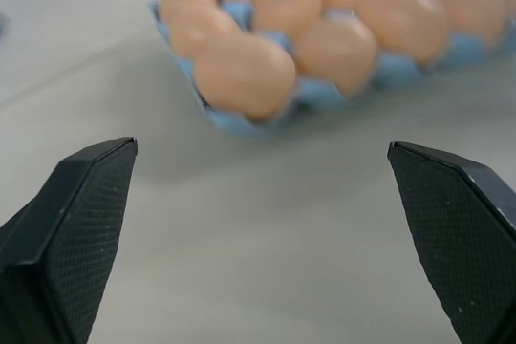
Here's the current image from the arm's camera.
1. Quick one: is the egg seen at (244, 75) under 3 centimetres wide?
no
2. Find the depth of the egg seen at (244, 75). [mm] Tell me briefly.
The distance from the camera to the egg seen at (244, 75) is 169 millimetres.
